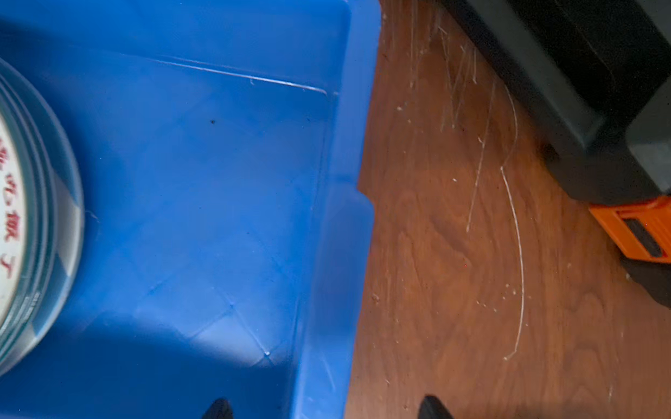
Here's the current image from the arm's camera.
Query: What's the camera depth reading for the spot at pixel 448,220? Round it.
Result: 0.24 m
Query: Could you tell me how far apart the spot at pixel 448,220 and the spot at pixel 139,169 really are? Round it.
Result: 0.20 m
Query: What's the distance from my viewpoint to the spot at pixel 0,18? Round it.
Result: 0.20 m
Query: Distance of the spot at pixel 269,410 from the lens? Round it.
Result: 0.22 m
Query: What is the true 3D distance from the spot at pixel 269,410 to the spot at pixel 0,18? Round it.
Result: 0.27 m
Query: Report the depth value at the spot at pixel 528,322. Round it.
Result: 0.24 m
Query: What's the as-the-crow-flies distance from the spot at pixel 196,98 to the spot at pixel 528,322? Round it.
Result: 0.25 m
